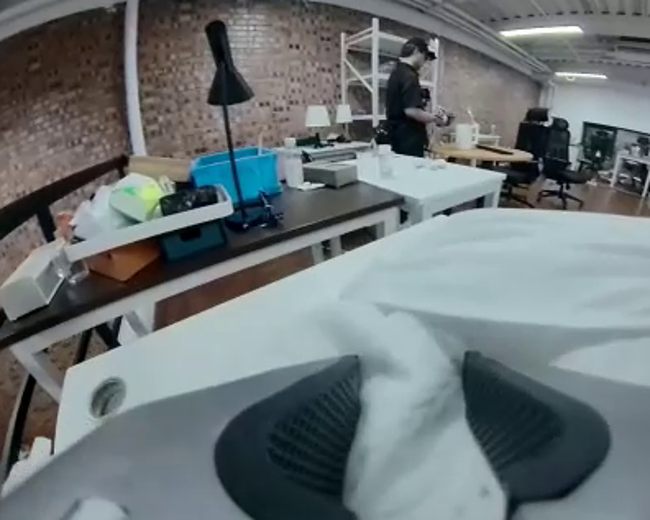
Does point (522, 191) lie farther from the camera than point (250, 102)? yes
Which has the larger depth value, point (292, 145) or point (522, 15)? point (522, 15)
Work out which of point (224, 168) and point (337, 104) is closer to the camera. point (224, 168)
How far is point (572, 56) from me, looking through this camera? 237 cm
How far is it from point (224, 168) over to point (337, 104)? 239 cm
